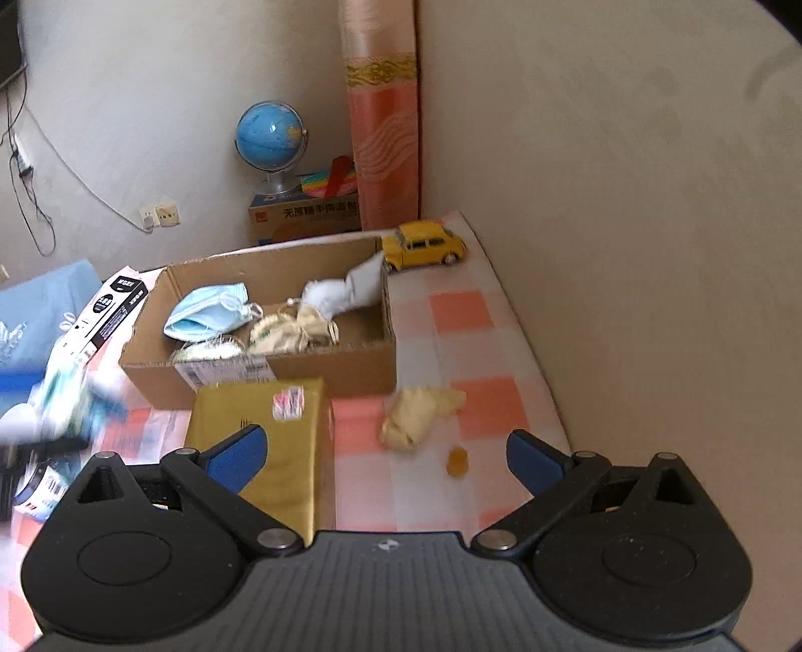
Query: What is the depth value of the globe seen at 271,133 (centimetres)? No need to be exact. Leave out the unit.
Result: 86
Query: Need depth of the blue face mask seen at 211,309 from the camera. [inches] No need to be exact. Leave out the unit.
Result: 12
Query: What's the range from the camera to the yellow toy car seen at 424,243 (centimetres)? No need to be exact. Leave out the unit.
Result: 40
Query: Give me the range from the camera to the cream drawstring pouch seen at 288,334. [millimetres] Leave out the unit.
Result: 292
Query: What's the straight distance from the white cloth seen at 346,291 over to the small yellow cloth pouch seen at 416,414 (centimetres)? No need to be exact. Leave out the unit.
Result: 14
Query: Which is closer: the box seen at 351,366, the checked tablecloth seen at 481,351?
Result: box
